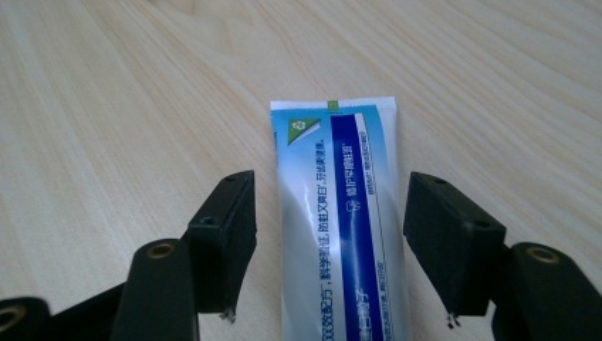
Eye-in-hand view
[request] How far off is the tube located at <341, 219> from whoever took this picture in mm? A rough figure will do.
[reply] roughly 109 mm
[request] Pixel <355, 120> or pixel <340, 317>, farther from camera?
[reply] pixel <355, 120>
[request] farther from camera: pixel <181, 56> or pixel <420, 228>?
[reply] pixel <181, 56>
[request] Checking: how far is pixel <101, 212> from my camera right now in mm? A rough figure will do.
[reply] roughly 140 mm
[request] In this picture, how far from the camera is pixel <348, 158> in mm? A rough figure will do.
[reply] roughly 122 mm
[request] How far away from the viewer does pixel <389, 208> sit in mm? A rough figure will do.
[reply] roughly 113 mm
